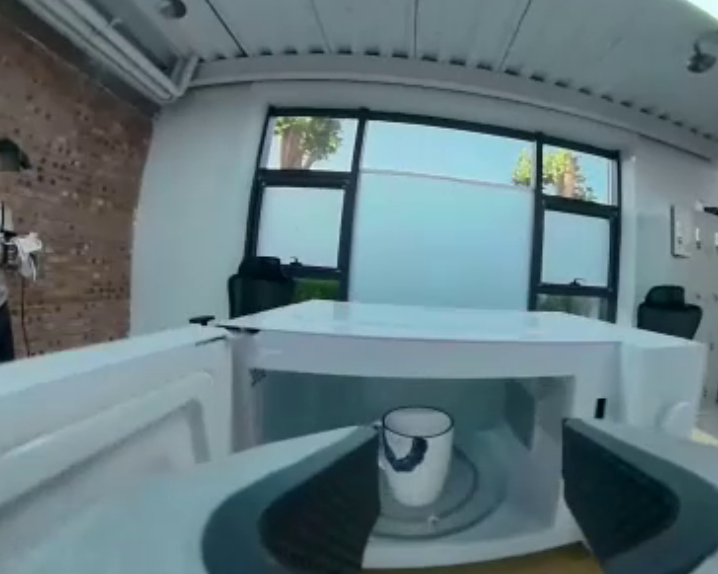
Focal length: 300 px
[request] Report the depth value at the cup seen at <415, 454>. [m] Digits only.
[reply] 0.30
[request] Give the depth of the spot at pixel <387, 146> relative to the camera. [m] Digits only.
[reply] 2.59
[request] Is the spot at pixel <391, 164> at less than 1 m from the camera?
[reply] no
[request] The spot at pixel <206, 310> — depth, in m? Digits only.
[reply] 2.61
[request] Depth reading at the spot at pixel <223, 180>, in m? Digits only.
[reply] 2.60
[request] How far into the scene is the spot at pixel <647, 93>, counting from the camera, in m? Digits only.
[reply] 1.56
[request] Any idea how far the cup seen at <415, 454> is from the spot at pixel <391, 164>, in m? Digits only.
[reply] 2.62
